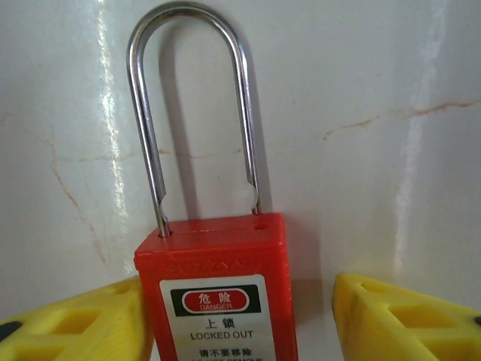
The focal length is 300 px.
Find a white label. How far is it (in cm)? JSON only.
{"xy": [219, 317], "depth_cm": 7.7}
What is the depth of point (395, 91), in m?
0.076
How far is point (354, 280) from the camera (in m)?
0.084
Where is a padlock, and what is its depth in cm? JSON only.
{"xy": [216, 278], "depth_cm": 7.4}
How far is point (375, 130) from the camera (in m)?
0.079
